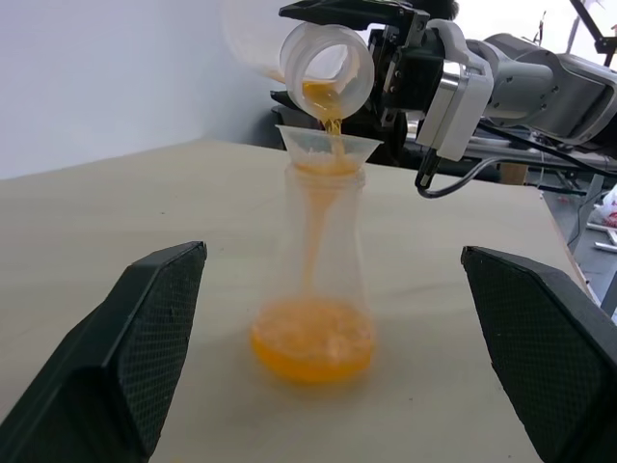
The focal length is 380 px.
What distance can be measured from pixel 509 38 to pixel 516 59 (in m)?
0.037

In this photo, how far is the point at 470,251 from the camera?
0.320 ft

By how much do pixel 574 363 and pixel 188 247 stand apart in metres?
0.081

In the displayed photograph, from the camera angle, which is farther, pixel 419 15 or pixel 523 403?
pixel 419 15

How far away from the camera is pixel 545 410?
0.225 feet

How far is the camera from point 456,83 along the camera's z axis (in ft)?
0.712

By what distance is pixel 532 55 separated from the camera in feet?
0.946

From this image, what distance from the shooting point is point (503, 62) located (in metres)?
0.265

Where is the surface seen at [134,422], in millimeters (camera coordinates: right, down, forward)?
(-29, 32, 63)

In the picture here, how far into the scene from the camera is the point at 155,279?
0.233 ft

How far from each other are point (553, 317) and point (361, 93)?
173mm

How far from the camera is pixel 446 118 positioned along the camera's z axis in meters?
0.226

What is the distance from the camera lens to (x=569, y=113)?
11.44 inches

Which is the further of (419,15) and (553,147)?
(553,147)

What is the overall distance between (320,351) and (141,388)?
0.204 meters

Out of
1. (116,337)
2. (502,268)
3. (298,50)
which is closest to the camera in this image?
(116,337)

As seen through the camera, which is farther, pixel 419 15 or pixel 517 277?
pixel 419 15

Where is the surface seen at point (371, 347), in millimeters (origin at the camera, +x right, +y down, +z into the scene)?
(44, 83, 273)

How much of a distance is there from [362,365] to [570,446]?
204 millimetres

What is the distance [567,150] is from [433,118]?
0.182 metres

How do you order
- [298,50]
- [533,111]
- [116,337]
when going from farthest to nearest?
[533,111] → [298,50] → [116,337]

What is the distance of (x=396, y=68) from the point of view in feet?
0.720

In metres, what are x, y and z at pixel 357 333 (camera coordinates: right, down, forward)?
(0.034, 0.072, 0.271)
